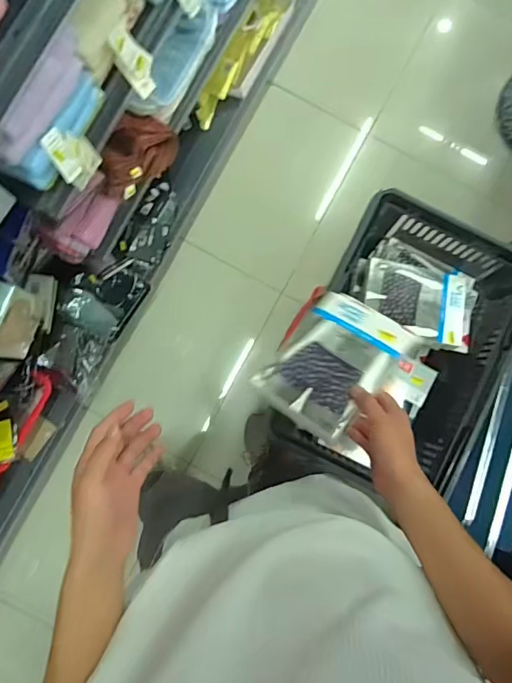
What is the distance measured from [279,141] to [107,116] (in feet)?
4.400

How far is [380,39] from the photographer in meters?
1.822

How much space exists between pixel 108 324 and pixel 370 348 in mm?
936

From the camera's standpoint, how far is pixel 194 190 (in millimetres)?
1480

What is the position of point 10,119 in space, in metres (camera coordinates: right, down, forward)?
(-0.339, -0.306, 0.662)

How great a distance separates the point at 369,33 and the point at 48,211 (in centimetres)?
156.4

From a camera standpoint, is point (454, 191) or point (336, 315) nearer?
point (336, 315)

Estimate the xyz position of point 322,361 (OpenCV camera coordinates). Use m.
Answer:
(0.087, 0.026, 0.625)

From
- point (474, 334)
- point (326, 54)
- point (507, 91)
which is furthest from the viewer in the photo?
point (326, 54)

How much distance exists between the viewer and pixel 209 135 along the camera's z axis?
1484mm

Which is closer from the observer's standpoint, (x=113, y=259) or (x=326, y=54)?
(x=113, y=259)

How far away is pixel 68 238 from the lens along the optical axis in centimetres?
102.6

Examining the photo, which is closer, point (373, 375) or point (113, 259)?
point (373, 375)

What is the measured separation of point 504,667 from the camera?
42.9 cm

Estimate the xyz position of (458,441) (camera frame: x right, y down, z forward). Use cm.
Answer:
(34.6, 17.1, 81.8)

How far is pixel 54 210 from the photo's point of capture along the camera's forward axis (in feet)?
2.813

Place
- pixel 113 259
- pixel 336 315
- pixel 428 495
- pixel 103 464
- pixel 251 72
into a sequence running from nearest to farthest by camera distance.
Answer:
1. pixel 103 464
2. pixel 428 495
3. pixel 336 315
4. pixel 113 259
5. pixel 251 72

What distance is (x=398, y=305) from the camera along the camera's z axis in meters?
0.865

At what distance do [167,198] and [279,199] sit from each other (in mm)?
874

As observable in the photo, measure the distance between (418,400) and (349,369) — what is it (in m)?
0.301

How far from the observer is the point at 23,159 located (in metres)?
0.717

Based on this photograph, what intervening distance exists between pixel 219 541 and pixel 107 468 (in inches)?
5.16

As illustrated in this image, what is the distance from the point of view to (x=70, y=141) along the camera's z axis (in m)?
0.776
